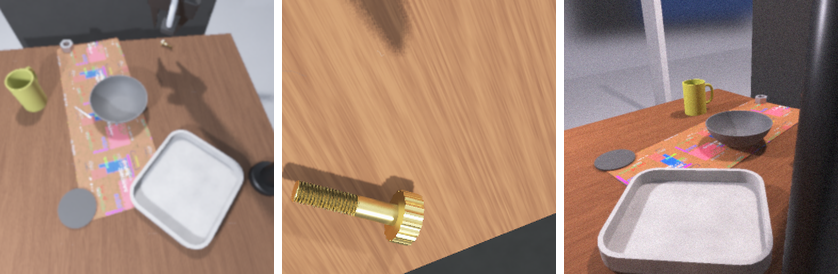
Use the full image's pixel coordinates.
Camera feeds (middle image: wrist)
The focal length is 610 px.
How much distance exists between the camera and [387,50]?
7.77 inches

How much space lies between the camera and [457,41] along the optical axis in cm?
20.0

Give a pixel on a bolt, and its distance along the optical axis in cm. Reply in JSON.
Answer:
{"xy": [392, 213], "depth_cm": 22.0}

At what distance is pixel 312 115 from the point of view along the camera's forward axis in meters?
0.206

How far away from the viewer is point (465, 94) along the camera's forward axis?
8.33 inches

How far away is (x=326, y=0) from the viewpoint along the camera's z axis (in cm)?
18.4
